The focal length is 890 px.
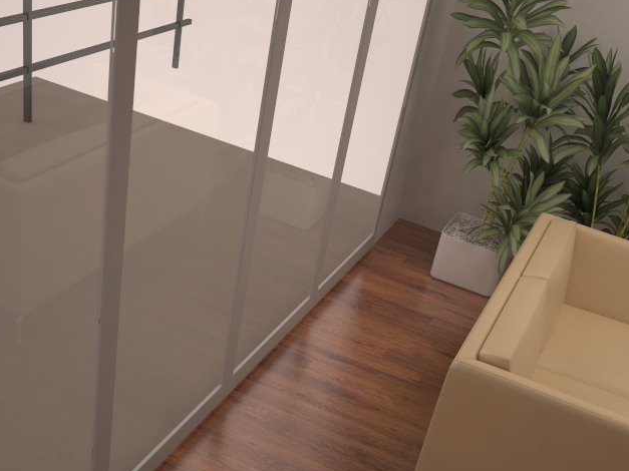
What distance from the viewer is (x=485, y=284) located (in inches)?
218

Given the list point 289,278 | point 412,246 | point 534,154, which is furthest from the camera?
point 412,246

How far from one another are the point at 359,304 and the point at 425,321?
400 mm

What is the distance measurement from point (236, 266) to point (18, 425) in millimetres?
1378

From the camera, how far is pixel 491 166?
5.20m

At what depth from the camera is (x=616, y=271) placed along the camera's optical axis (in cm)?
469

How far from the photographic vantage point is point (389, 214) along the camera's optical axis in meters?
6.08

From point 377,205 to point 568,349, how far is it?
173cm

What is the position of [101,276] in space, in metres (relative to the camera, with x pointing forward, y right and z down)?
(2.73, -0.65, 0.13)

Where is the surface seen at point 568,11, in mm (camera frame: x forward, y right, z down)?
(5501, 1512, -1317)

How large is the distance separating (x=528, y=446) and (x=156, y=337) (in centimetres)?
147

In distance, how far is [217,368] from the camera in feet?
12.9

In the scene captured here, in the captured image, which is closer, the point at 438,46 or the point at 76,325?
the point at 76,325

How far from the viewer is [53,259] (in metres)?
2.46

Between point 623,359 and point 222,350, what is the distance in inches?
78.0

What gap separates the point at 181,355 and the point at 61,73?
1519 millimetres

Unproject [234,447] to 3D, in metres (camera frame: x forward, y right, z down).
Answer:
(3.85, -0.36, 0.94)

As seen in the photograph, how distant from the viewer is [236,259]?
371cm

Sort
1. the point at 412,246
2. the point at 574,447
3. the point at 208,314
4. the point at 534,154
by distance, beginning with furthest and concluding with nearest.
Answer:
1. the point at 412,246
2. the point at 534,154
3. the point at 208,314
4. the point at 574,447

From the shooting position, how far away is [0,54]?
2.03m

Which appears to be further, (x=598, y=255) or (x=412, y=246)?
(x=412, y=246)

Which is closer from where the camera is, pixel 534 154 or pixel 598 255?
pixel 598 255

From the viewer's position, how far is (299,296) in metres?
4.73
